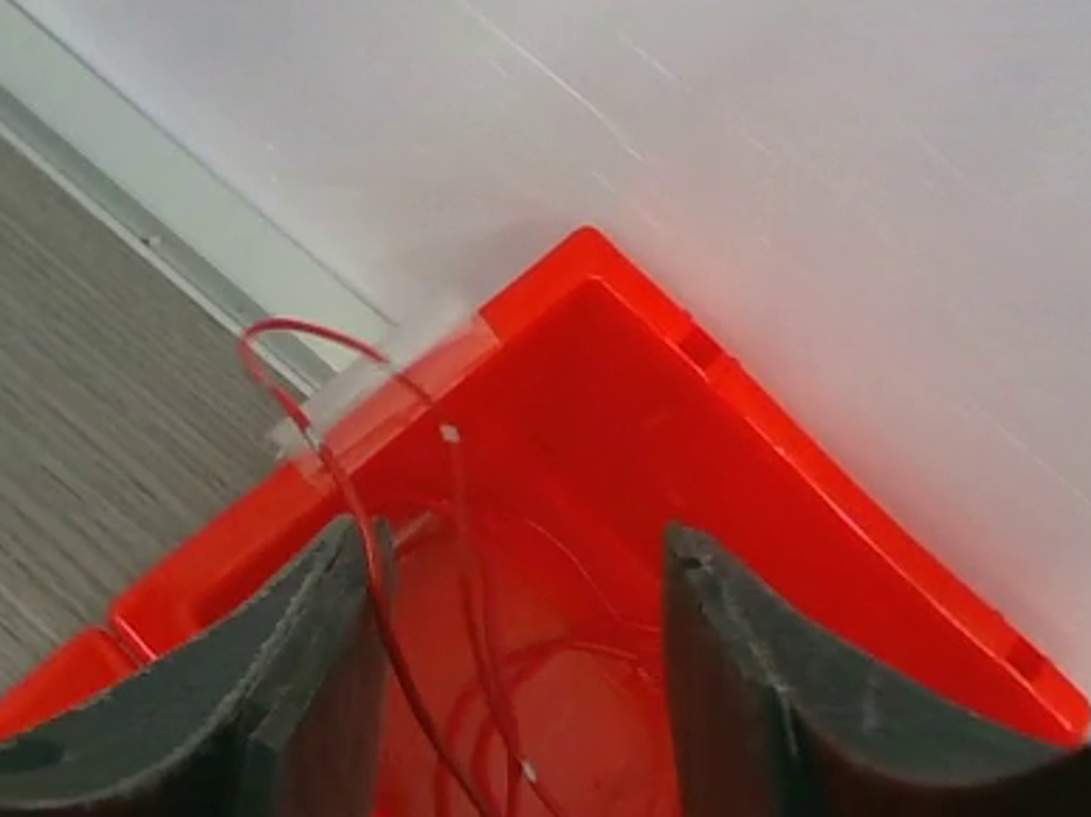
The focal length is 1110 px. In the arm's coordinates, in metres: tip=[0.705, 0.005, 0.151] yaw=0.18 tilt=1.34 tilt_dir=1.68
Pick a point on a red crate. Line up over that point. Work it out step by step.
Red crate: pixel (607, 423)
Where the gripper would land: (375, 725)
Gap right in the image ≈ 0.040 m
Gap up in the image ≈ 0.059 m
Image right, in the arm's axes = (cos(yaw), sin(yaw)) = (cos(0.18), sin(0.18)) = (0.984, 0.179)
Image up, in the arm's axes = (-sin(yaw), cos(yaw)) = (-0.179, 0.984)
Move = gap right × image right + gap up × image up = 0.040 × (0.984, 0.179) + 0.059 × (-0.179, 0.984) = (0.029, 0.065) m
New position = tip + move = (0.705, 0.005) + (0.029, 0.065) = (0.734, 0.070) m
Length of the move = √(0.029² + 0.065²) = 0.071 m
Lined up before moving (within 0.02 m)? 0.071 ≥ 0.02, so no
